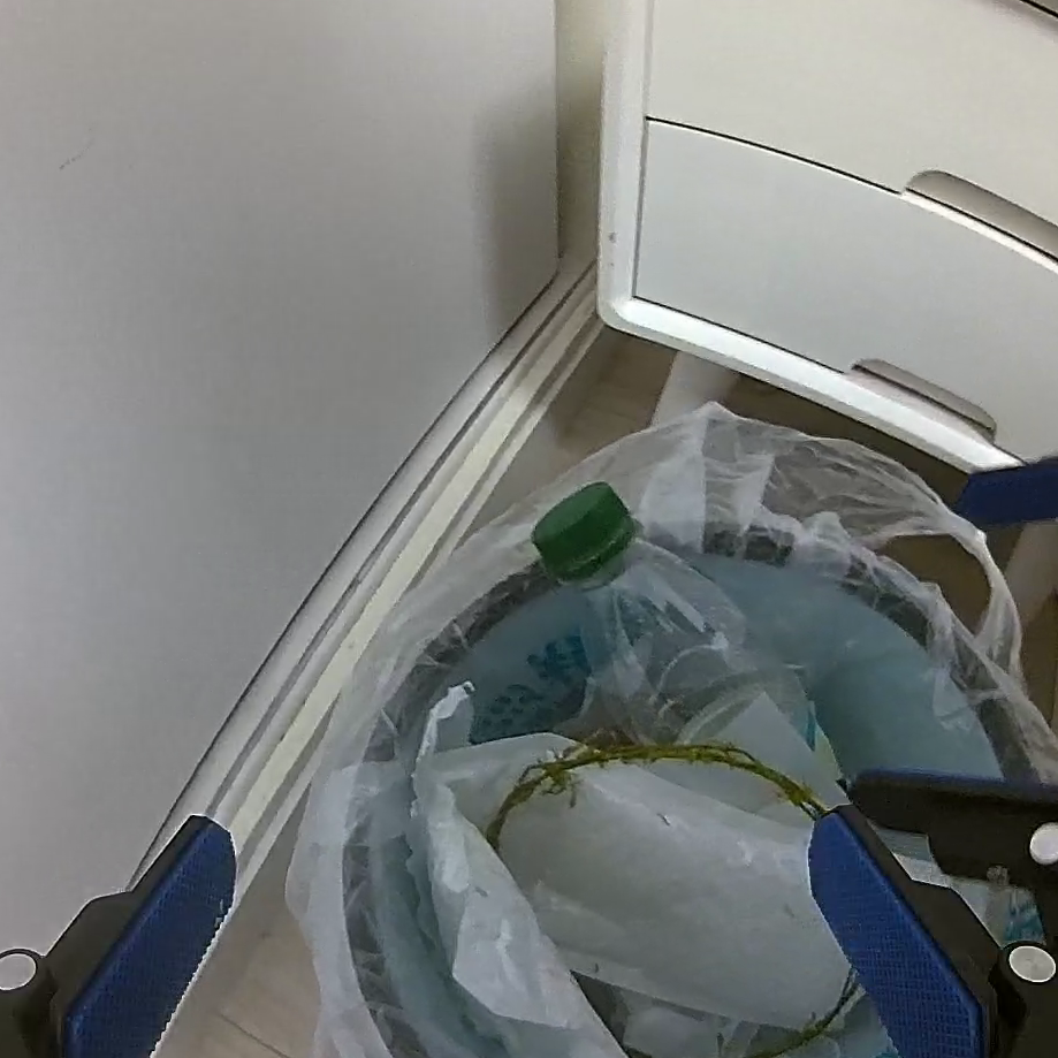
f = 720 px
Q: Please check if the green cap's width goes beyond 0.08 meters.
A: no
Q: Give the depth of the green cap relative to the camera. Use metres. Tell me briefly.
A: Along the camera's viewing axis, the green cap is 0.228 meters out.
